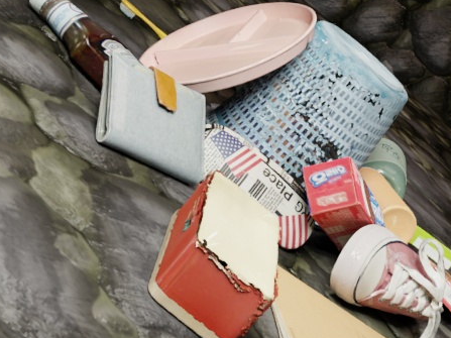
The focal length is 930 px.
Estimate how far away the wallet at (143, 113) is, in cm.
93.3
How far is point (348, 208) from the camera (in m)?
1.018
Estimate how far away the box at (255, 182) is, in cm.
101.1
